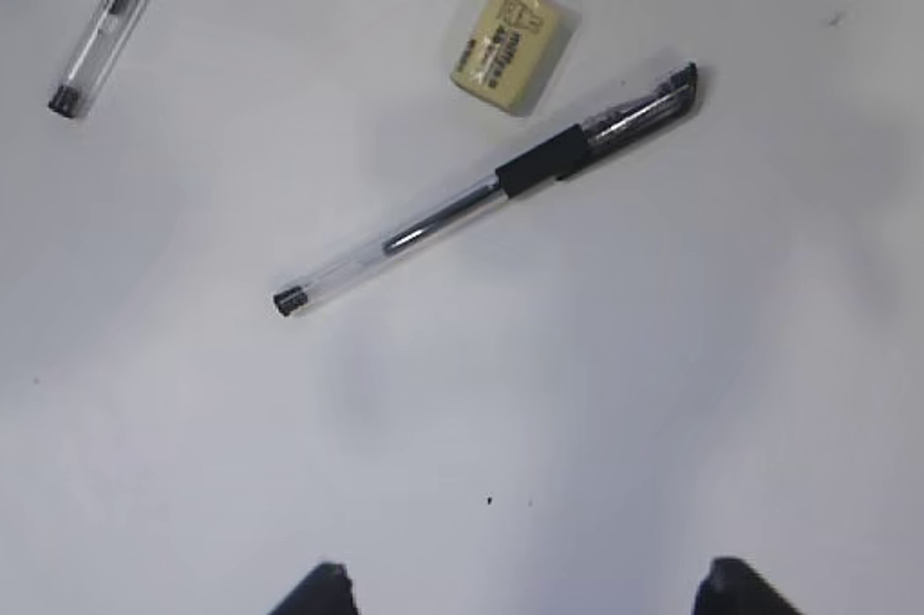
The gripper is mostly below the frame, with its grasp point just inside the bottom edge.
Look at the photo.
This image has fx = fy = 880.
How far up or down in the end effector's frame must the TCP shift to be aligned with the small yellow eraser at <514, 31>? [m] In the gripper frame, the vertical correction needed to align with the small yellow eraser at <514, 31> is 0.06 m up.
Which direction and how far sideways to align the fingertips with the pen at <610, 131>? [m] 0.03 m right to line up with the pen at <610, 131>.
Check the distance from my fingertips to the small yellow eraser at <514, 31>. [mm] Something like 203 mm.
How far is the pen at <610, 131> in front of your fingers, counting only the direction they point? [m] Estimated 0.18 m.
